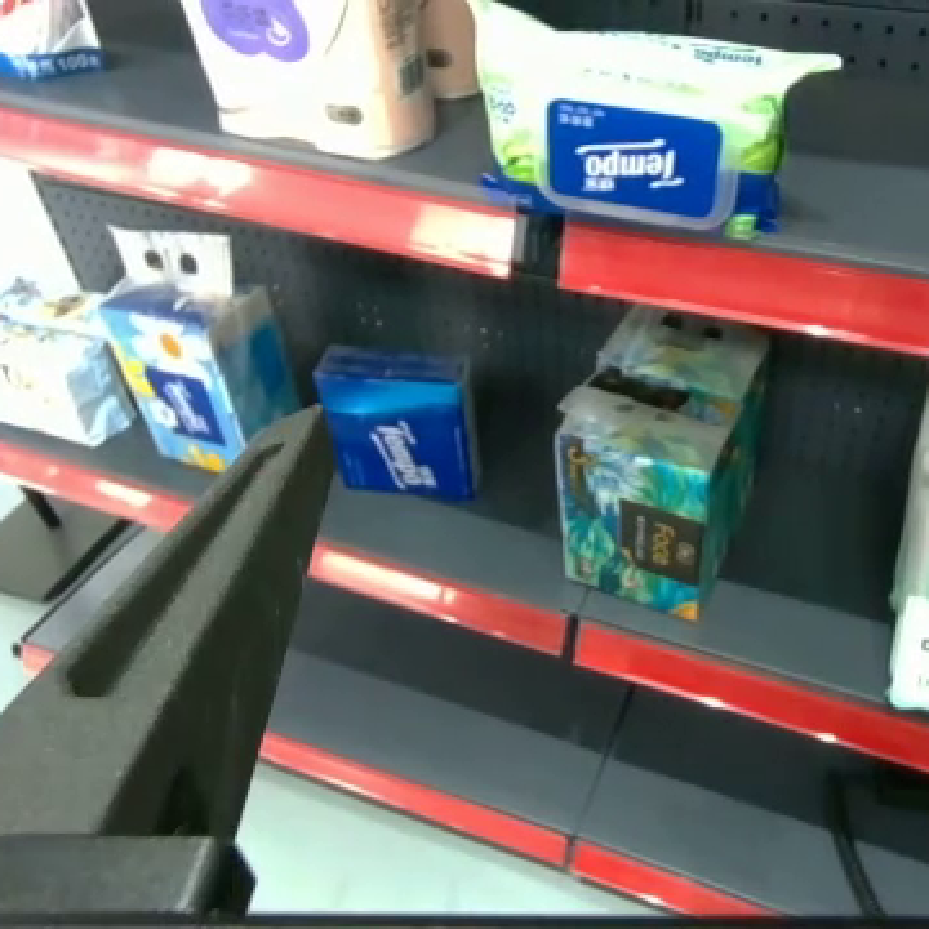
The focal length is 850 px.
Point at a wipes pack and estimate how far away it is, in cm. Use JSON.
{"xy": [633, 114], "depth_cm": 42.7}
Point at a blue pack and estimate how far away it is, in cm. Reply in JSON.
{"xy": [398, 403], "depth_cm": 78.2}
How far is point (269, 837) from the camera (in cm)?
107.7
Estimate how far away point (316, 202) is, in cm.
53.8
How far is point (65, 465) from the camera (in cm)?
92.5
